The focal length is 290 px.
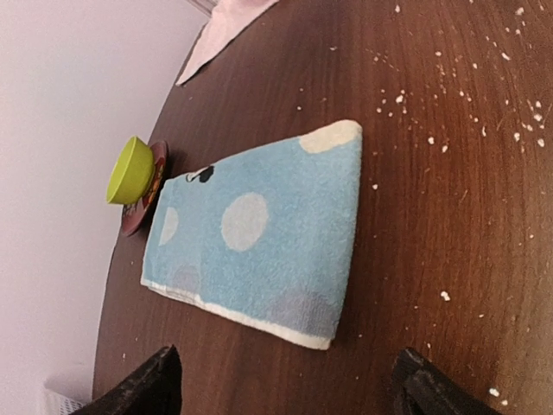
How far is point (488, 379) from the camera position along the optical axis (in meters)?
0.09

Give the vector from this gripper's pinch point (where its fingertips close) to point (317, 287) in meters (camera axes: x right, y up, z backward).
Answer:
(0.016, 0.017, -0.050)

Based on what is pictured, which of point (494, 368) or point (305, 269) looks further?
point (305, 269)

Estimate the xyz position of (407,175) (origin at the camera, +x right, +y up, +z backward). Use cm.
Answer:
(6.7, 2.2, -14.7)

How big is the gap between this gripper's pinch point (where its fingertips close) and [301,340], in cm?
4.6

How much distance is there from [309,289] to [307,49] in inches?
9.08

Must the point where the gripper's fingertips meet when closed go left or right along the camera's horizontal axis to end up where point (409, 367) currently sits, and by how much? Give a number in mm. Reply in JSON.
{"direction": "right", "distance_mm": 38}

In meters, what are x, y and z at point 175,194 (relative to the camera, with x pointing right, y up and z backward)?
(-0.116, 0.023, -0.296)

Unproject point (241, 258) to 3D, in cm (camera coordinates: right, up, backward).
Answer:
(-2.9, -2.8, -19.3)

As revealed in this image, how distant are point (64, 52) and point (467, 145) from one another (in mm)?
662

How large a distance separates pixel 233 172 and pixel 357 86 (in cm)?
11.8

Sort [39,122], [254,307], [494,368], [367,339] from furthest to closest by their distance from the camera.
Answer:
[39,122] → [254,307] → [367,339] → [494,368]

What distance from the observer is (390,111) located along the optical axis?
167 mm

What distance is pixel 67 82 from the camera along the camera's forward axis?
414mm

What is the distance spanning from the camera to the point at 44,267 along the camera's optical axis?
1.282 feet

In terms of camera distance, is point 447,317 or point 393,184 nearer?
point 447,317

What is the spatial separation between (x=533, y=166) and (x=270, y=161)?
165mm

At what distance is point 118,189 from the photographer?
357mm

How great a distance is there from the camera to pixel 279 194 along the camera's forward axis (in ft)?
0.62

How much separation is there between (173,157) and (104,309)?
0.31 meters

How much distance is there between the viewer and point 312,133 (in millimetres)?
183

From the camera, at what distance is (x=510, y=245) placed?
0.10 meters

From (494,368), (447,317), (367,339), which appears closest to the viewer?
(494,368)

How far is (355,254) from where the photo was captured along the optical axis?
6.10 inches

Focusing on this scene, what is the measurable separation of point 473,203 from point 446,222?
17 millimetres

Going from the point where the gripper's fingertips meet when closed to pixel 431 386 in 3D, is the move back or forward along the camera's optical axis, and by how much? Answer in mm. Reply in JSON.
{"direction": "back", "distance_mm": 29}

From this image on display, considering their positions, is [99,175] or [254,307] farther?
[99,175]
